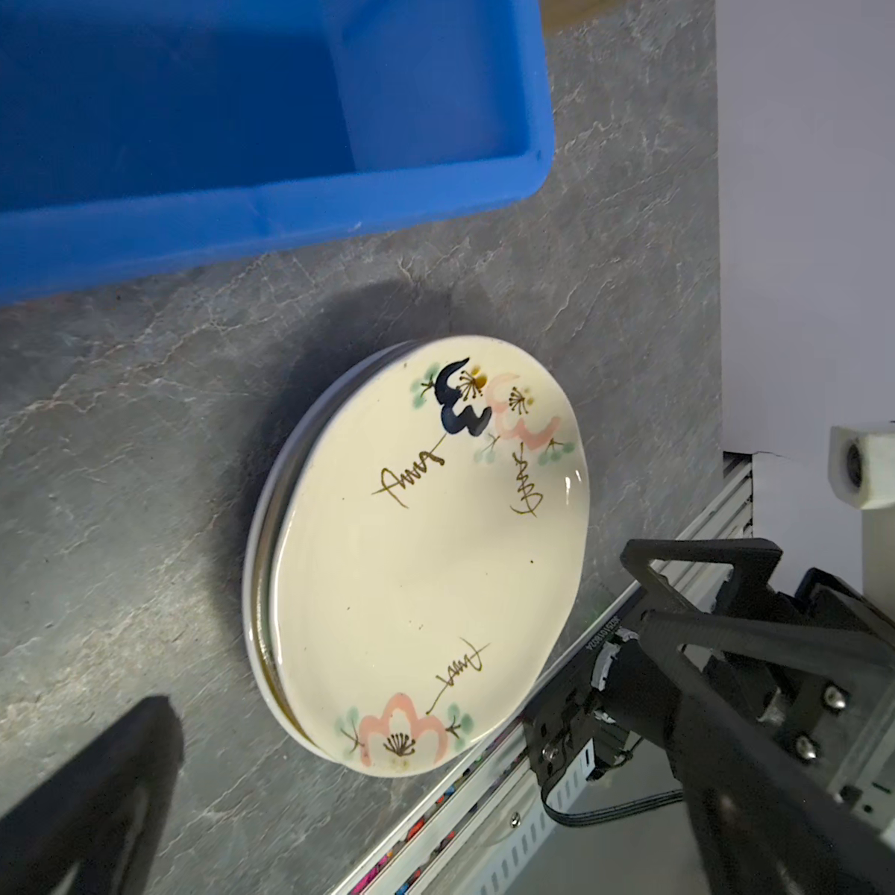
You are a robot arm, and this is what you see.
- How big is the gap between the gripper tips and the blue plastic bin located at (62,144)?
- 189 millimeters
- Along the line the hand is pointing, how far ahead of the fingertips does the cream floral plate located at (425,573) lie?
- 136 millimeters
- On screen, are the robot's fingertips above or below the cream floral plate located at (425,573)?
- below
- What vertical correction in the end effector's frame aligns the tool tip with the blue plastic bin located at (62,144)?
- up: 95 millimeters
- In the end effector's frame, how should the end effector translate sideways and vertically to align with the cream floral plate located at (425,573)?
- right: 7 millimeters and down: 81 millimeters
